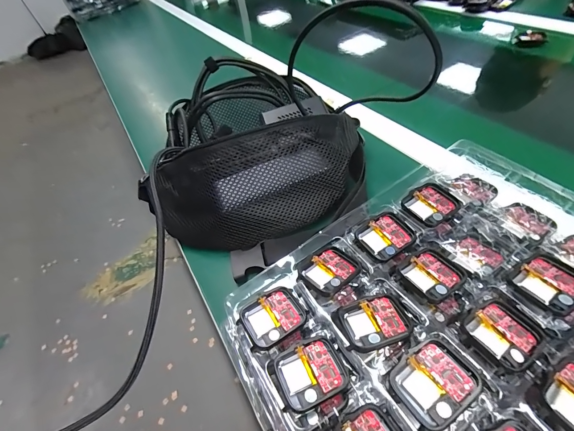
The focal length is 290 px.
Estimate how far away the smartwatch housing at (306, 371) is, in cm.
19.2
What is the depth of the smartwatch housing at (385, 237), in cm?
24.9
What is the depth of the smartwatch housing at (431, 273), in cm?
22.0
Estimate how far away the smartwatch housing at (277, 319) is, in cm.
21.9
